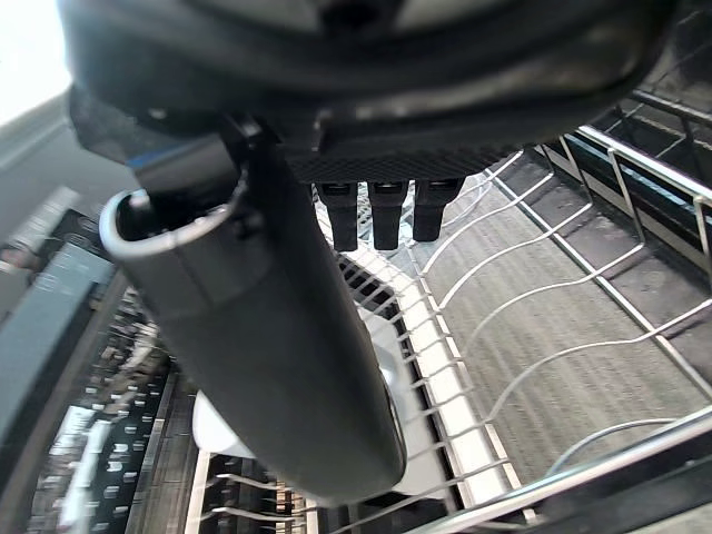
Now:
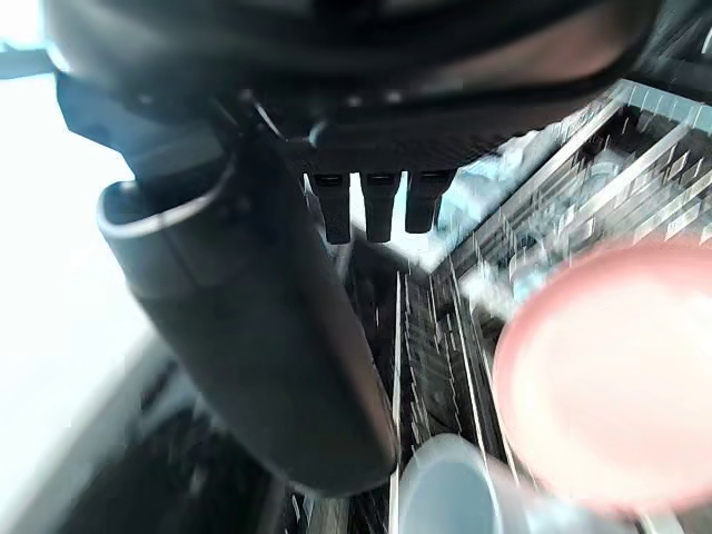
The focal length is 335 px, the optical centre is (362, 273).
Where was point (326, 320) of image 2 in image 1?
on the gripper
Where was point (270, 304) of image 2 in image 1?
on the gripper
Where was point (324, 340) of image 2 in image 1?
on the gripper
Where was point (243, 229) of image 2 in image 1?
on the gripper
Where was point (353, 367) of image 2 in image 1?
on the gripper
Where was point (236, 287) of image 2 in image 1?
on the gripper
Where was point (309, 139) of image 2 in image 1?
on the gripper
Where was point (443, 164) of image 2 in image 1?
on the gripper
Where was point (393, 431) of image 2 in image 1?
on the gripper
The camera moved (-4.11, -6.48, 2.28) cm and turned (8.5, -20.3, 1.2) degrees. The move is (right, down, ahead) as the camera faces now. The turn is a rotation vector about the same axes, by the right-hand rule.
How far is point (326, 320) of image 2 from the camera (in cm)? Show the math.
Same point in image 1: it moves with the camera, so can't triangulate
Depth by eye: about 6.3 cm
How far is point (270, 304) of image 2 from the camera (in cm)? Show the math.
Same point in image 1: it moves with the camera, so can't triangulate
Depth by eye: about 5.6 cm
